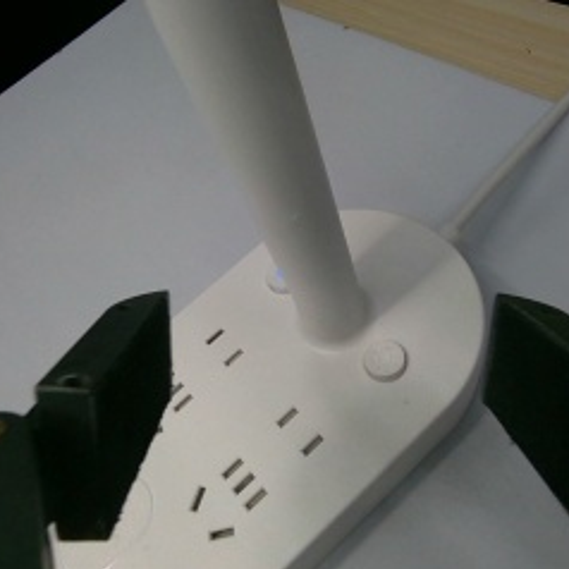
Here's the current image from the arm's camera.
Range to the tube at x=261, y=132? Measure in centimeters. 10.8 centimeters
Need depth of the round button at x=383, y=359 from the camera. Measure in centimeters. 17.1 centimeters
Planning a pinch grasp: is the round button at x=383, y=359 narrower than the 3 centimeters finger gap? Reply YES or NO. YES
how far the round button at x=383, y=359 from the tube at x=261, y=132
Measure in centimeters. 9.3 centimeters
